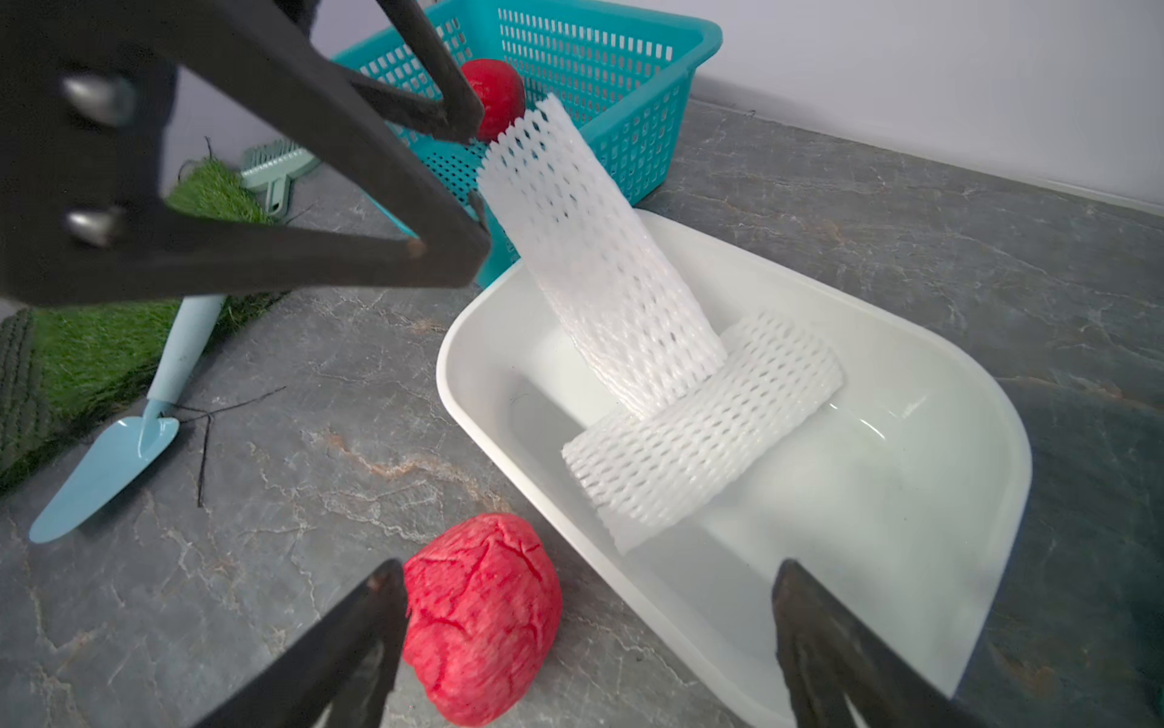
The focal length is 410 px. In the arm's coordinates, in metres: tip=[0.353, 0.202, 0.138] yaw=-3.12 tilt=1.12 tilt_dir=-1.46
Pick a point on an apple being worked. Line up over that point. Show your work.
Apple being worked: pixel (495, 82)
Where the gripper would land: (633, 636)
Error right in the picture ≈ -0.098 m
Error up in the picture ≈ 0.410 m
Picture right, in the arm's axes = (cos(yaw), sin(yaw)) = (cos(-3.12), sin(-3.12)) = (-1.000, -0.022)
Picture up, in the arm's axes = (-sin(yaw), cos(yaw)) = (0.022, -1.000)
Move = error right * picture right + error up * picture up = -0.098 * (-1.000, -0.022) + 0.410 * (0.022, -1.000) = (0.107, -0.408) m
New position = tip + move = (0.353, 0.202) + (0.107, -0.408) = (0.460, -0.206) m
Distance to move = sqrt(0.107^2 + (-0.408)^2) = 0.422 m
Lined up already (within 0.02 m)? 0.422 >= 0.02, so no
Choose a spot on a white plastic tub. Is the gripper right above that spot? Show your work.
White plastic tub: pixel (887, 494)
Where the gripper would land: (633, 636)
Error right in the picture ≈ 0.128 m
Error up in the picture ≈ 0.053 m
Picture right, in the arm's axes = (cos(yaw), sin(yaw)) = (cos(-3.12), sin(-3.12)) = (-1.000, -0.022)
Picture up, in the arm's axes = (-sin(yaw), cos(yaw)) = (0.022, -1.000)
Move = error right * picture right + error up * picture up = 0.128 * (-1.000, -0.022) + 0.053 * (0.022, -1.000) = (-0.127, -0.056) m
New position = tip + move = (0.353, 0.202) + (-0.127, -0.056) = (0.226, 0.146) m
Distance to move = sqrt((-0.127)^2 + (-0.056)^2) = 0.139 m
Lined up (within 0.02 m)? 0.139 >= 0.02, so no
